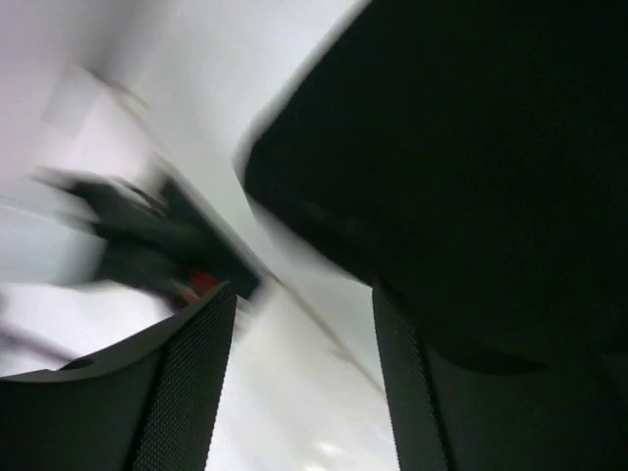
> How far away from the viewer does the spot at pixel 289,257 sit?
36.3 cm
> Tell me if the spot at pixel 523,87 is nearer to the camera than 15 cm. True or false?
false
> is the spot at pixel 80,318 further away than 26 cm from cam
True or false?
true
> The spot at pixel 289,257 from the spot at pixel 80,318, distance?
33.7 cm
> depth from camera for the spot at pixel 110,426
6.0 cm
> Are the camera and the spot at pixel 54,198 separated by more than 65 cm? True or false?
false
> Which has the lower depth value, the spot at pixel 490,85 or the spot at pixel 133,400?
the spot at pixel 133,400
